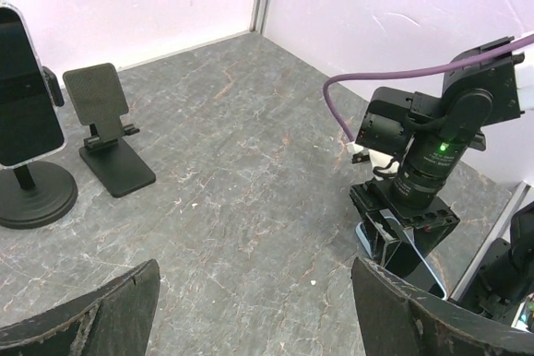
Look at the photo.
left or right of the gripper, the round-based holder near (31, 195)? Left
left or right of the gripper, the phone near (3, 88)? Left
Going 40 cm along the direction the fingers point: short of the phone near (3, 88) still? Reply YES or NO. NO
